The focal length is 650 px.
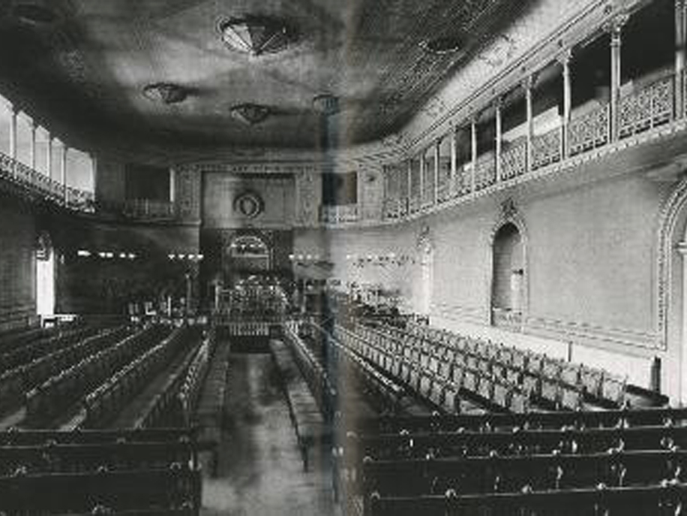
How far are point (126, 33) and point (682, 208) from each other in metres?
11.2

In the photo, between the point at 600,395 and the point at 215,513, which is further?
the point at 600,395

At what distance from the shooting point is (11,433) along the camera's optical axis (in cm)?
580

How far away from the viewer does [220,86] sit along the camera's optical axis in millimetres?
18173

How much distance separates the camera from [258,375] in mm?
14304

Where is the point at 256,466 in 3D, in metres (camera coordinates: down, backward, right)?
(2.42, -7.57, -1.01)

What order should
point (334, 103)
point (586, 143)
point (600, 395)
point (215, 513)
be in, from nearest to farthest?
point (215, 513), point (600, 395), point (586, 143), point (334, 103)

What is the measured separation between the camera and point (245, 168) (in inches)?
1051

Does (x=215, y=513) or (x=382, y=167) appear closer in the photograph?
(x=215, y=513)

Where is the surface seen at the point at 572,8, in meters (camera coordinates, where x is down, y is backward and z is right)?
(-4.59, -12.11, 4.23)

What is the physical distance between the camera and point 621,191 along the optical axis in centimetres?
1067

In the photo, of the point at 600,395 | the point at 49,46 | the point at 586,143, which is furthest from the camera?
the point at 49,46

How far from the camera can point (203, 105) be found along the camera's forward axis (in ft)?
66.3

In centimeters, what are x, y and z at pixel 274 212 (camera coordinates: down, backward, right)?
(-194, -2768, -294)

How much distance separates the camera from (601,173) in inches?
441

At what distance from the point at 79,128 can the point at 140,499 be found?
20609 mm

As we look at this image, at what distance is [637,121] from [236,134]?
54.6 ft

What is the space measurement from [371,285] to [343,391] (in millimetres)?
16713

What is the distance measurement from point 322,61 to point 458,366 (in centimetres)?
899

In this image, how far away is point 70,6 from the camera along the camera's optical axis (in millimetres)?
12382

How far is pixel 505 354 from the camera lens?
12.6 metres

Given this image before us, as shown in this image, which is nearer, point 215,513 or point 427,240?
point 215,513

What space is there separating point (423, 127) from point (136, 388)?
14896mm
